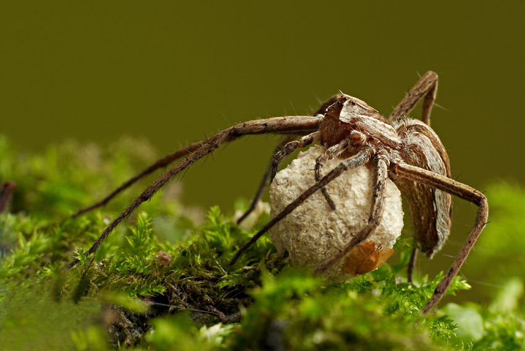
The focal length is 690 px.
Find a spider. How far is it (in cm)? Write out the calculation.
Location: (354, 148)
Edge pixels: (76, 213), (483, 195)
Apparent size = √((483 - 76)² + (213 - 195)²) = 407 px
Physical size ≈ 3.0 cm
Distance = focal length × physical size / apparent size = 690 × 3.0 / 407 = 5.1 cm
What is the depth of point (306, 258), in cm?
4.7
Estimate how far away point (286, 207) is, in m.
0.046
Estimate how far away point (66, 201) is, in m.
0.073
